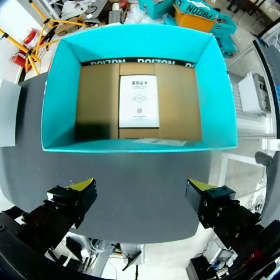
**Question:** Teleop here, how wide is the white sheet at (x=139, y=102) so I can set the jaws?
**Answer:** 11.1 cm.

